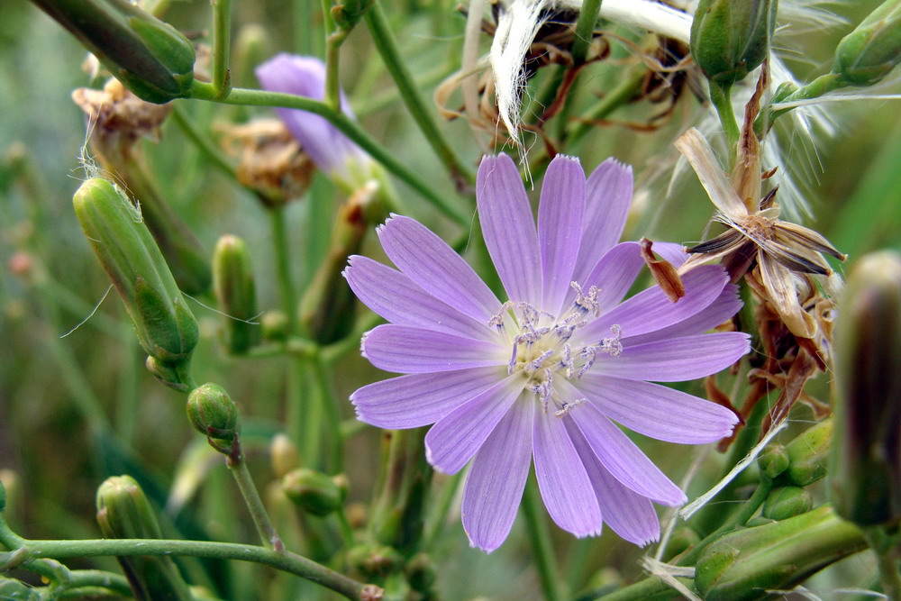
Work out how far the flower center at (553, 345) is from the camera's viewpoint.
10.5 cm
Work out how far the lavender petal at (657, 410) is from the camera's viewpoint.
9.6 cm
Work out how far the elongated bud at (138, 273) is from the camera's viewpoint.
9.4 cm
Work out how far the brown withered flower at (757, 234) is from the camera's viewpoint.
9.1 cm
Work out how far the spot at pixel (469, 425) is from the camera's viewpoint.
9.4 cm
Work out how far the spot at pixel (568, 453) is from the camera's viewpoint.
9.6 cm
